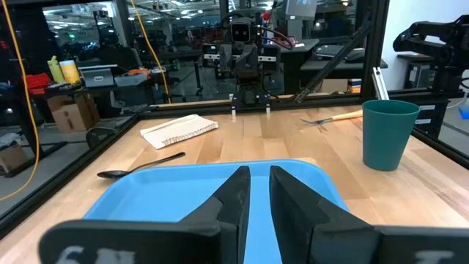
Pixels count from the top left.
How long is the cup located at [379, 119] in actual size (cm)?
12.6 centimeters.
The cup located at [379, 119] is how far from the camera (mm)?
383 millimeters.
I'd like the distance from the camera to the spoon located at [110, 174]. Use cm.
44.6 centimeters.
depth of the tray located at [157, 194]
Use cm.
40.0 centimeters.
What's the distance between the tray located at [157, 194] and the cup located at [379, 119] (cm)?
38.9 centimeters.
